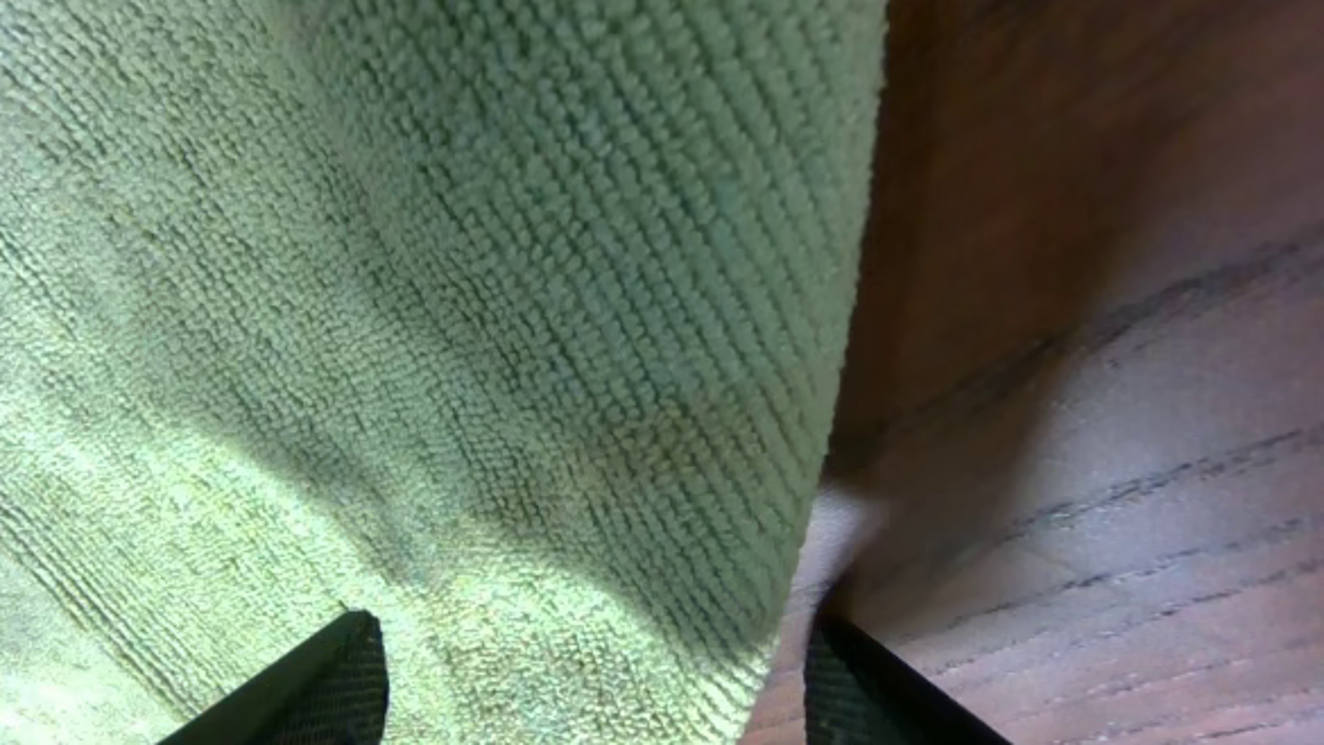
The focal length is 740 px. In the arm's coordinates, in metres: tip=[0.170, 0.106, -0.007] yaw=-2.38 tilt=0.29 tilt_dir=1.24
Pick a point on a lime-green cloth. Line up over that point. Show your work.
Lime-green cloth: pixel (370, 272)
Going straight down, the gripper lands at: (593, 666)
Error right in the picture ≈ -0.026 m
Error up in the picture ≈ 0.050 m
Picture right, in the arm's axes = (cos(yaw), sin(yaw)) = (cos(-2.38), sin(-2.38)) = (-0.724, -0.690)
Picture up, in the arm's axes = (-sin(yaw), cos(yaw)) = (0.690, -0.724)
Move = error right * picture right + error up * picture up = -0.026 * (-0.724, -0.690) + 0.050 * (0.690, -0.724) = (0.053, -0.018) m
New position = tip + move = (0.170, 0.106) + (0.053, -0.018) = (0.223, 0.088) m
Distance to move = sqrt(0.053^2 + (-0.018)^2) = 0.056 m
Already lined up (within 0.02 m)? 0.056 >= 0.02, so no
